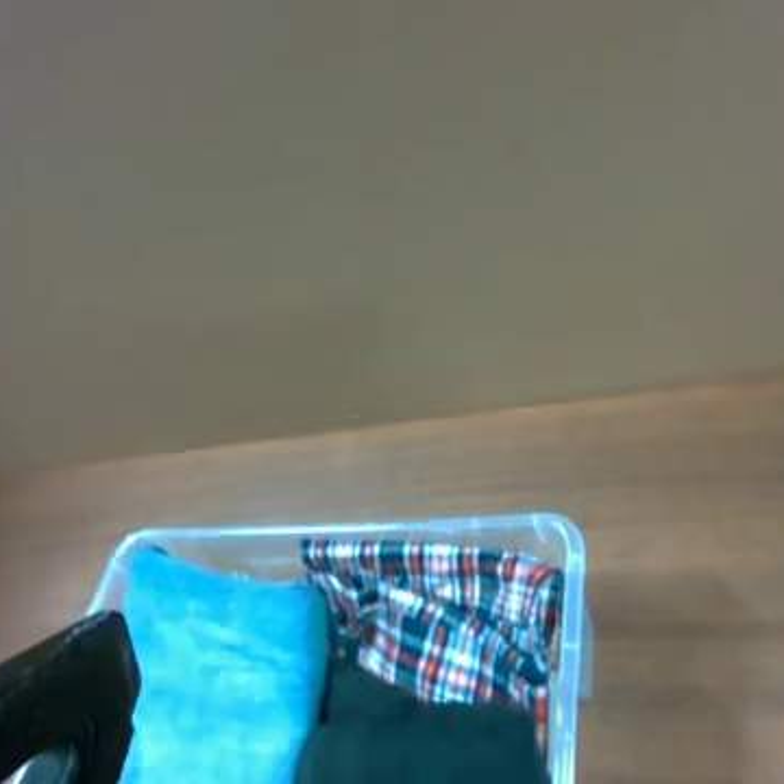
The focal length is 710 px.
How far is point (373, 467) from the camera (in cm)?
71.5
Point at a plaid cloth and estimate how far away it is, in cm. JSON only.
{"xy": [443, 608], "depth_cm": 46.2}
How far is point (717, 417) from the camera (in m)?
0.62
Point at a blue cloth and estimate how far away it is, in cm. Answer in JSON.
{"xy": [229, 632], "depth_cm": 49.3}
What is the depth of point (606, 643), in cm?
53.8
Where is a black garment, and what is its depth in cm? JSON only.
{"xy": [390, 739], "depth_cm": 39.4}
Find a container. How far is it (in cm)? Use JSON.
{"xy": [253, 552], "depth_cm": 54.3}
